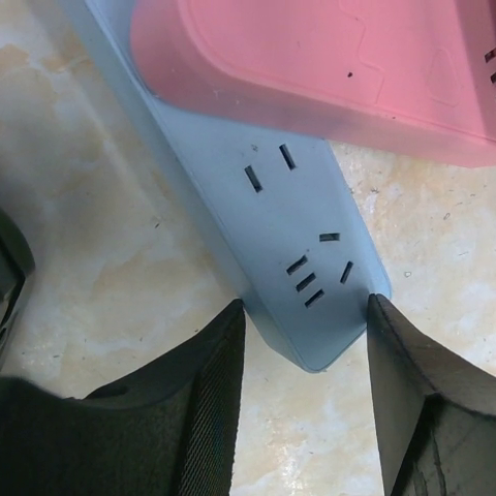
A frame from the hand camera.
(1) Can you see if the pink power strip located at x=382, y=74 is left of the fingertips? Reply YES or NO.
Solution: NO.
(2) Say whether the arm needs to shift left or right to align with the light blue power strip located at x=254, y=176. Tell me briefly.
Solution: From what I can see, left.
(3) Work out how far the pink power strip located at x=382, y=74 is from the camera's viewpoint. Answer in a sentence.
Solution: It's 10.8 cm away.
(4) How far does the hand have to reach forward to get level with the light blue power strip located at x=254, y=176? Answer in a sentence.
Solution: I'd say 1.5 cm.
